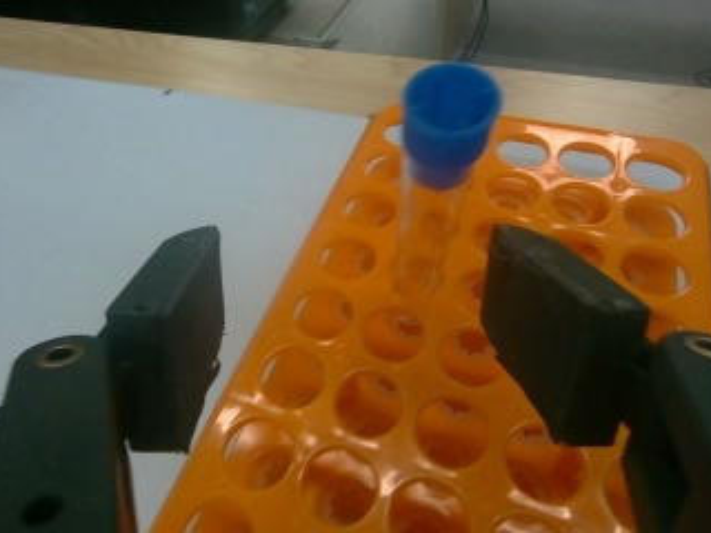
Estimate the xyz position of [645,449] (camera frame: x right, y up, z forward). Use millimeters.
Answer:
(41, -26, 71)

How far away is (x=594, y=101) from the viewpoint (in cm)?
31.3

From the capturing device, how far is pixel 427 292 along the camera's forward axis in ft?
0.492

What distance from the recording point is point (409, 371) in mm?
136

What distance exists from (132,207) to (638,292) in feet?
0.759

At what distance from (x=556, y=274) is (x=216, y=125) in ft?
0.835

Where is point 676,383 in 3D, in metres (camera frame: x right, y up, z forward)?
(0.041, -0.015, 0.065)

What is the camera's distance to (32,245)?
0.783 ft

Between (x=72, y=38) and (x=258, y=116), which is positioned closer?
(x=258, y=116)

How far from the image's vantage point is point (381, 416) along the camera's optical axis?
13.0cm

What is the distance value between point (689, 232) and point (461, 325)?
0.267 ft

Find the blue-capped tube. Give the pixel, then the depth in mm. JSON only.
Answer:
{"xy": [438, 167], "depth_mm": 88}

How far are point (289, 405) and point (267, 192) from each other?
0.478 ft

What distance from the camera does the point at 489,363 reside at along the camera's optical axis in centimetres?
13.8

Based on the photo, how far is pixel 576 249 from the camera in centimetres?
16.3

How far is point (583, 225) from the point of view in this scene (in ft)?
0.542

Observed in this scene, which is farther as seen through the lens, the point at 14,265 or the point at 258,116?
the point at 258,116
